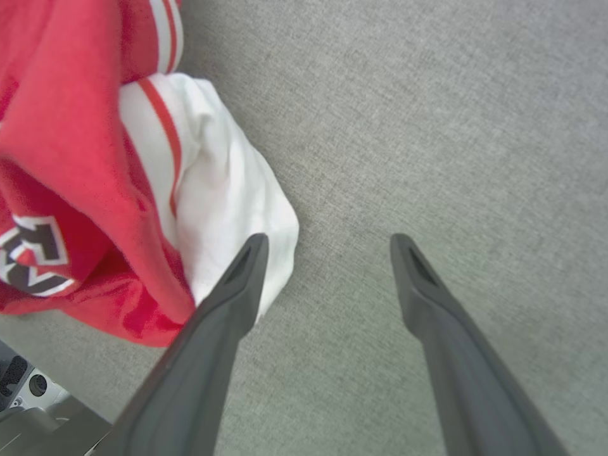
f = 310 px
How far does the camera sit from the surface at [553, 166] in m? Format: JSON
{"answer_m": 0.138}
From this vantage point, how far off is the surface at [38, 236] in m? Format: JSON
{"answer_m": 0.097}
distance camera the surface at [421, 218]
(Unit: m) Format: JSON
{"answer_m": 0.142}
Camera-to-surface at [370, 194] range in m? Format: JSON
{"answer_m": 0.144}
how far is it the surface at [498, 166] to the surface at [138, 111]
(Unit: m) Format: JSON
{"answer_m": 0.151}
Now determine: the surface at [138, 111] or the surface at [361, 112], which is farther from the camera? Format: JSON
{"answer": "surface at [361, 112]"}
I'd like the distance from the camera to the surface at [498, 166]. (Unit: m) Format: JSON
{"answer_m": 0.140}
